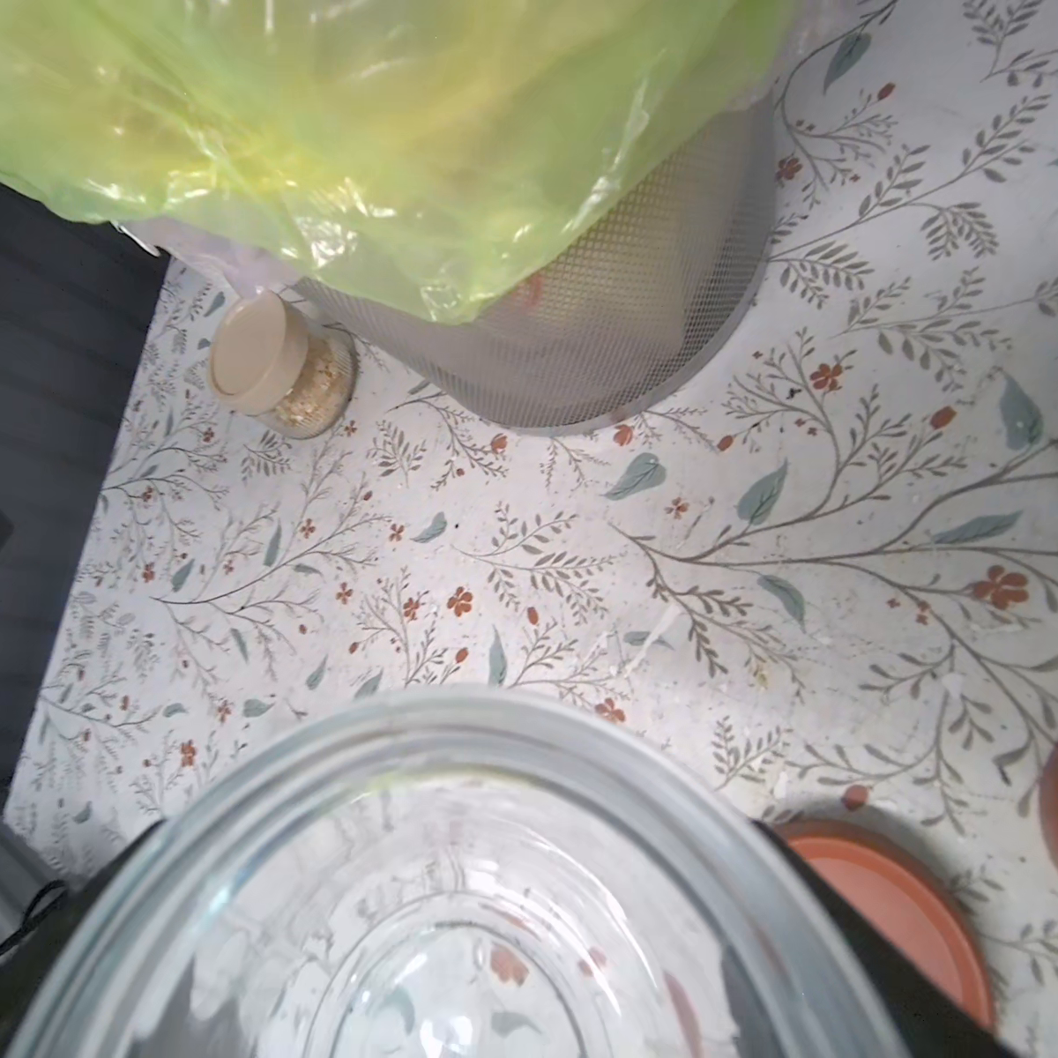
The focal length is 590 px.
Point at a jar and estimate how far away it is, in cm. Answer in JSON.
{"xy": [283, 368], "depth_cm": 38.6}
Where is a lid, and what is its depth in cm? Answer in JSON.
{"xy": [876, 875], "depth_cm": 21.5}
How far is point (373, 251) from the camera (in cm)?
14.7
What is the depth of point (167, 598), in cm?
51.7
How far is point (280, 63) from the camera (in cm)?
10.6
